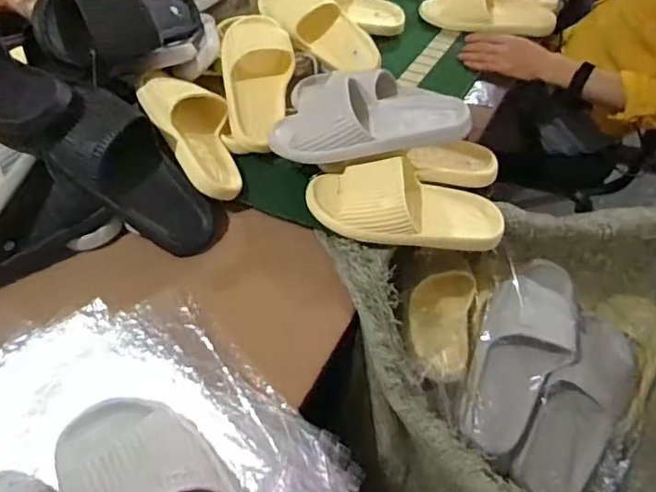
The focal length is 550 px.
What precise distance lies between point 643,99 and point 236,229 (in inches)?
28.46

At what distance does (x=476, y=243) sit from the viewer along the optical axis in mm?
726

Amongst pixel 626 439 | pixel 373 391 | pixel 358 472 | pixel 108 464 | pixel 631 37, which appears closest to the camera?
pixel 108 464

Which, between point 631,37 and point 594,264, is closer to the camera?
point 594,264

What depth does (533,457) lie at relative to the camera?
77.2 centimetres

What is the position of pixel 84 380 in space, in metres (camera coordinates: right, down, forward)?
(-0.250, 0.137, 0.590)

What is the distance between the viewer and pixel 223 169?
782 mm

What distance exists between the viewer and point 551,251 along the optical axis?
82.5 cm

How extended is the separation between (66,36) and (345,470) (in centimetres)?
64.0

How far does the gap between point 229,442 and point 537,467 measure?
1.503ft

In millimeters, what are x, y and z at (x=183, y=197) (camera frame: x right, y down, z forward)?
(-189, -66, 730)

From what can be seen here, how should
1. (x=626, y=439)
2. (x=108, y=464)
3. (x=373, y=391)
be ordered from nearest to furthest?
(x=108, y=464)
(x=373, y=391)
(x=626, y=439)

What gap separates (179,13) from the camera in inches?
35.06

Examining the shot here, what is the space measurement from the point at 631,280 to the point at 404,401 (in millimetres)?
478

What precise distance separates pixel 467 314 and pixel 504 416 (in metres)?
0.149

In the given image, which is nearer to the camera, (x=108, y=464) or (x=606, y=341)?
(x=108, y=464)

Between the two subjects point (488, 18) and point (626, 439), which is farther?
point (488, 18)

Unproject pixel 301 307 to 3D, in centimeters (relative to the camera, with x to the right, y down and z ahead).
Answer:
(-3.1, 7.2, 67.0)

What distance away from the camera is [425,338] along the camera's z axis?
2.625ft

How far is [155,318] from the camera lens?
0.621m

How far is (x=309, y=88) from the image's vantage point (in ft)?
2.836

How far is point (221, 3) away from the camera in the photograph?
101.5 centimetres

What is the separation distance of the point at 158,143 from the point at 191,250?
0.499 feet
